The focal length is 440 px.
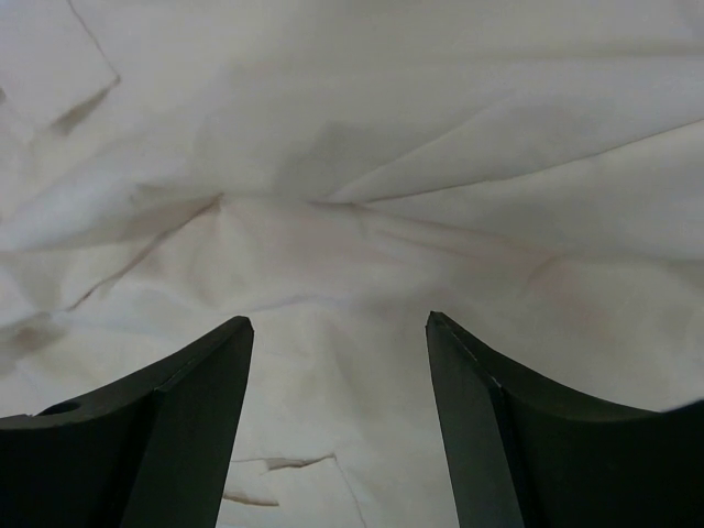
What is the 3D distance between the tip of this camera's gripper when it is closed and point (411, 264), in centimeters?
7.7

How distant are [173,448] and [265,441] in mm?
238

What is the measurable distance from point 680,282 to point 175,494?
0.607 feet

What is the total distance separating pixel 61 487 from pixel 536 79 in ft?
0.614

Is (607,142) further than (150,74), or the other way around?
(150,74)

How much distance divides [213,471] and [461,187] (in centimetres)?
14.7

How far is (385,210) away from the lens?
21.3cm

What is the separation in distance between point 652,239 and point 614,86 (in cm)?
6.0

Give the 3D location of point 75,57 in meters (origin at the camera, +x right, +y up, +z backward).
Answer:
(-0.180, 0.135, -0.277)

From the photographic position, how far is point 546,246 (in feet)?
0.607

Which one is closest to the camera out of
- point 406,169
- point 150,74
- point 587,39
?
point 587,39

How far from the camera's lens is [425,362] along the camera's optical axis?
229 millimetres

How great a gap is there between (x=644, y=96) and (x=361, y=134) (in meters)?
0.114

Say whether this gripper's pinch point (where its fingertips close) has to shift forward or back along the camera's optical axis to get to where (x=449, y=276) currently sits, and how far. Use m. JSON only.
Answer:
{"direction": "forward", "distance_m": 0.059}

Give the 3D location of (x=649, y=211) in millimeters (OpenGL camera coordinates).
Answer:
(113, 21, -164)

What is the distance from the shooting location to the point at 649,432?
0.136 ft

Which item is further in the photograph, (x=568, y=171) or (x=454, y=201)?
(x=454, y=201)

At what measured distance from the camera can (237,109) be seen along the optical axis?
0.768 feet

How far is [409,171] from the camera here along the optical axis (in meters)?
0.202

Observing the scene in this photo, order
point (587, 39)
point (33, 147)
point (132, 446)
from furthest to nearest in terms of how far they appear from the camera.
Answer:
1. point (33, 147)
2. point (587, 39)
3. point (132, 446)

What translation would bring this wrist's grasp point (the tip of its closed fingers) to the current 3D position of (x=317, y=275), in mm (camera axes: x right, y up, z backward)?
(-15, 15, -93)

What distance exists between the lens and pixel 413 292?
0.220 metres

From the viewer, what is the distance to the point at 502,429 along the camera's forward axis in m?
0.074

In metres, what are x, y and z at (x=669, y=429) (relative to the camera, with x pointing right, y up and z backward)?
(0.029, -0.015, -0.039)

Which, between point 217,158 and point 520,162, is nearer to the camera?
point 520,162

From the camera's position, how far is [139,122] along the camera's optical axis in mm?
267

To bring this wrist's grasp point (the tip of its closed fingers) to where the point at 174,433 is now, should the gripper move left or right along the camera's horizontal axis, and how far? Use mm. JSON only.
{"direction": "left", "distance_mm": 31}
